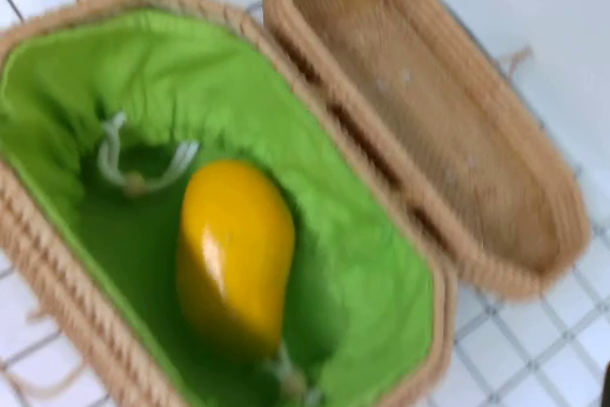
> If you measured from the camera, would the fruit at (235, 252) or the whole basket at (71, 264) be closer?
the whole basket
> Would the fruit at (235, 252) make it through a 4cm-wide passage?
no
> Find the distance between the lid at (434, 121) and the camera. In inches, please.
21.7in
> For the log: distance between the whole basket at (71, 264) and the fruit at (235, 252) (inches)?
3.3in
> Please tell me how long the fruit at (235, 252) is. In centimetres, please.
10.5cm
